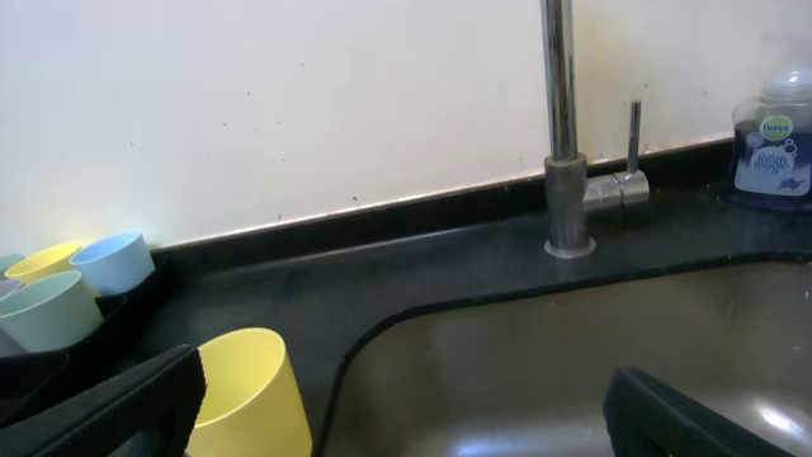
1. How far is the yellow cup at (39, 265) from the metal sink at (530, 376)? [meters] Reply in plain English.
roughly 0.578 m
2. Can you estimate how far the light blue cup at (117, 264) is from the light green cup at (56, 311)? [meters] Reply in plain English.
They're about 0.082 m apart.
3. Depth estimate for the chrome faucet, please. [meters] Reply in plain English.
The camera is 0.374 m from the chrome faucet.
